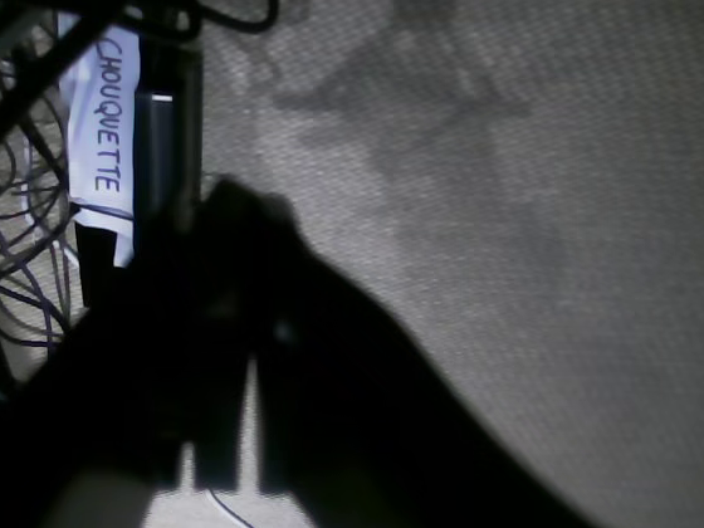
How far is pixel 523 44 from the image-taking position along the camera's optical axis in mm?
386

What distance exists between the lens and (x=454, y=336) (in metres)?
0.48

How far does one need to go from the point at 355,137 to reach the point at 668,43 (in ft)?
0.54

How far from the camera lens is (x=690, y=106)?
0.41 m

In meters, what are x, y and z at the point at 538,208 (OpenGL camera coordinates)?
(0.107, 0.032, -0.435)

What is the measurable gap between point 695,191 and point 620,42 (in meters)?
0.11

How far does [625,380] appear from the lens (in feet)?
1.66

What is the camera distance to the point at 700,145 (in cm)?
42.4

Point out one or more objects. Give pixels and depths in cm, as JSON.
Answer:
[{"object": "carpeted floor", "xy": [622, 278], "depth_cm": 46.5}]

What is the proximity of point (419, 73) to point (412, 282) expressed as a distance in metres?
0.13

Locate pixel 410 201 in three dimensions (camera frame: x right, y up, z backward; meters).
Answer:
(0.032, 0.037, -0.426)

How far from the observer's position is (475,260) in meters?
0.45

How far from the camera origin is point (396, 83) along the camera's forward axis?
15.33 inches

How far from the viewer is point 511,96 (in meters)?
0.40

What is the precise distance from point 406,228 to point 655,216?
14.4cm
